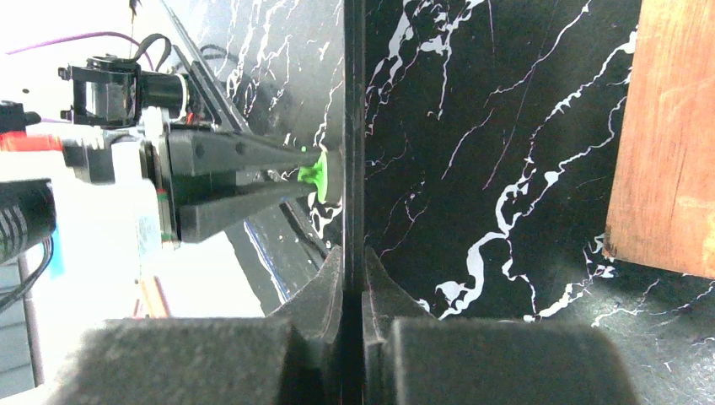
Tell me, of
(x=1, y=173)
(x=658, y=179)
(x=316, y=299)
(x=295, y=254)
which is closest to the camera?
(x=316, y=299)

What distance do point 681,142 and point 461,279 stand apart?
134mm

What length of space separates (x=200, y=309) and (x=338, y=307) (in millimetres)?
575

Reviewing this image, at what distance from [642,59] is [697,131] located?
0.120 feet

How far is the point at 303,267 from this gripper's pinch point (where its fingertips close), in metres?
0.231

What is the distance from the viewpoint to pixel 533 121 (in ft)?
0.649

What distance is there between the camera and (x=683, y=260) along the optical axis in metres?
0.149

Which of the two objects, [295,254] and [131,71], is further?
[131,71]

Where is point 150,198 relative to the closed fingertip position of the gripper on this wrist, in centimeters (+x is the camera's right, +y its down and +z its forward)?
(-8.2, -2.1, 0.8)

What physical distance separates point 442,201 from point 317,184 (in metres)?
0.092

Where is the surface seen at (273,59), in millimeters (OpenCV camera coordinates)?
(-86, -149, 370)

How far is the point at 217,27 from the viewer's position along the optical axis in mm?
452

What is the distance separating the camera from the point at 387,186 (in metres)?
0.277

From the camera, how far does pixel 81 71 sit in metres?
0.381

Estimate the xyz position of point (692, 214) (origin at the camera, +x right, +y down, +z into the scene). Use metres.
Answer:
(0.135, 0.003, 0.146)

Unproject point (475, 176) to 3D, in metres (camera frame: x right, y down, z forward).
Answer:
(0.072, -0.018, 0.226)

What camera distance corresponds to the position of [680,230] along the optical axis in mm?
149

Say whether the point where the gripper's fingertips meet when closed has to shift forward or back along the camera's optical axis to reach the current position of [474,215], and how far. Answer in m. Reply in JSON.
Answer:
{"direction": "forward", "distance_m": 0.079}

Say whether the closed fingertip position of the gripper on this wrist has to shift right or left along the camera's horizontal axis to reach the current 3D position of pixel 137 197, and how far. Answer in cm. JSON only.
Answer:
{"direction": "left", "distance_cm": 8.4}

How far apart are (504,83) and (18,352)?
235.5 centimetres

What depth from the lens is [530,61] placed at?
196 millimetres

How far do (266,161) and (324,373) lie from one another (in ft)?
0.675

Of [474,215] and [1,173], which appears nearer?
[1,173]

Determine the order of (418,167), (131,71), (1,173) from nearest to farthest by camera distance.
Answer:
(1,173) < (418,167) < (131,71)

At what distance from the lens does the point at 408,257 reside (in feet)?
0.883

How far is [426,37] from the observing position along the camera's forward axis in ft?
0.791
